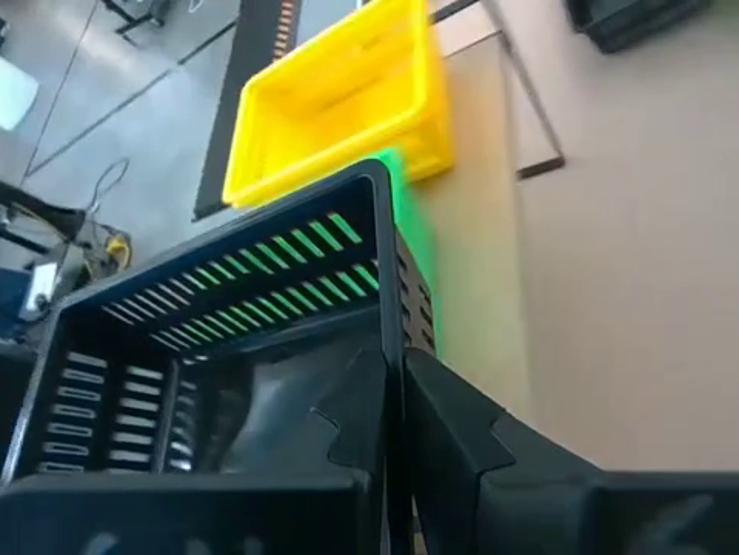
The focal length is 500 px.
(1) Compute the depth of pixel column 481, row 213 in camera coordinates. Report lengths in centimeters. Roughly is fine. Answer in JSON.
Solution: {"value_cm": 30}
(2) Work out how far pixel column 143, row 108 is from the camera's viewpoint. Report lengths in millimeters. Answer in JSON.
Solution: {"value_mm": 3492}
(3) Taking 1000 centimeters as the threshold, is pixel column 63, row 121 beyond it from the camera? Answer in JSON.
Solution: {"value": false}
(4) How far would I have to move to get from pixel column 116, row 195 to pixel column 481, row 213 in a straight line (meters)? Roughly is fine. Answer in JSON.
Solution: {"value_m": 3.39}
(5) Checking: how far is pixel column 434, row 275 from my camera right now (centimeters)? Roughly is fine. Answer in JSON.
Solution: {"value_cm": 30}
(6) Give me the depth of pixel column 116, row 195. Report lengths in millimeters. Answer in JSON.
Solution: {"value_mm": 3179}
